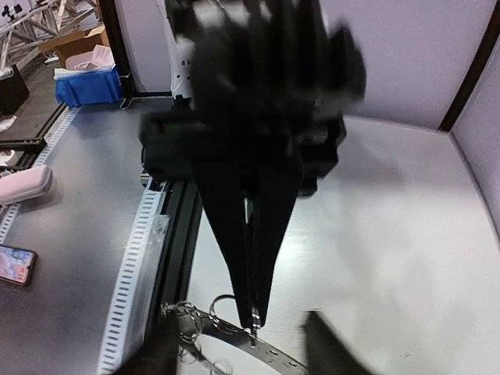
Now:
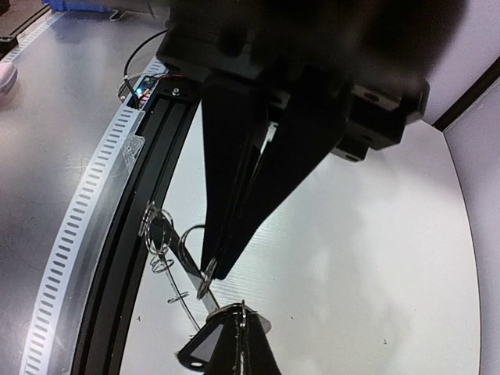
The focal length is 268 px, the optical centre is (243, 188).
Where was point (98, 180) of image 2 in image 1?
[137, 256]
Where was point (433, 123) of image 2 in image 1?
[439, 126]
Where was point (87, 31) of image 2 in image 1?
[103, 124]
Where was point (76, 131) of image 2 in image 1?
[112, 218]
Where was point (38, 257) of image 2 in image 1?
[98, 322]
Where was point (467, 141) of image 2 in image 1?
[474, 133]
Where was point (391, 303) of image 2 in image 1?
[410, 317]
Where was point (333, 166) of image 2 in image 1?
[337, 203]
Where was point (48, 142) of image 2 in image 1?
[91, 230]
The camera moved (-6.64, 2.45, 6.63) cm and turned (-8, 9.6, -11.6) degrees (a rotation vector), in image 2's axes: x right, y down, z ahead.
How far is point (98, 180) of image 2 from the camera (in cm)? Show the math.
Match in image 1: (137, 256)
Lens distortion: too large to triangulate
Depth ≈ 34.1 cm
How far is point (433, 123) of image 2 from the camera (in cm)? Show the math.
Match in image 1: (439, 126)
Lens distortion: too large to triangulate
Depth ≈ 73.5 cm
